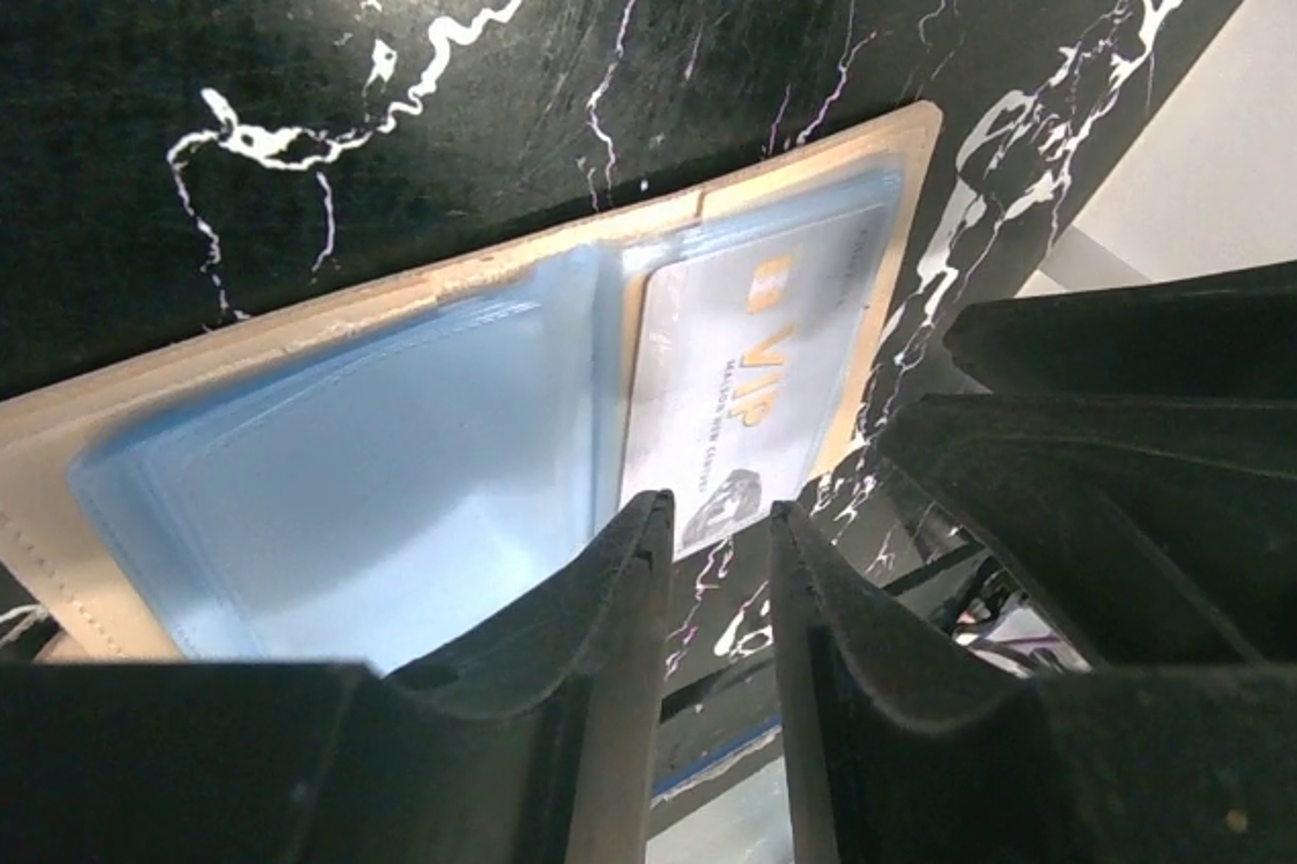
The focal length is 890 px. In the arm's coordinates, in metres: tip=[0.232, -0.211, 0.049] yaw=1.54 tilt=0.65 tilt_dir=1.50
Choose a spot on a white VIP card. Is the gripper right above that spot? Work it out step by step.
White VIP card: at (754, 307)
Going straight down, the gripper lands at: (624, 407)
Gap right in the picture ~ 0.030 m
Gap up in the picture ~ 0.009 m
Picture right, in the arm's axes = (cos(yaw), sin(yaw)) = (cos(1.54), sin(1.54)) = (0.031, 1.000)
Picture up, in the arm's axes = (-sin(yaw), cos(yaw)) = (-1.000, 0.031)
Move = gap right * picture right + gap up * picture up = 0.030 * (0.031, 1.000) + 0.009 * (-1.000, 0.031) = (-0.008, 0.030) m
Goal = tip + move = (0.232, -0.211) + (-0.008, 0.030) = (0.224, -0.181) m
Distance to move = sqrt((-0.008)**2 + 0.030**2) = 0.031 m
Lined up (within 0.02 m)? 0.031 >= 0.02, so no
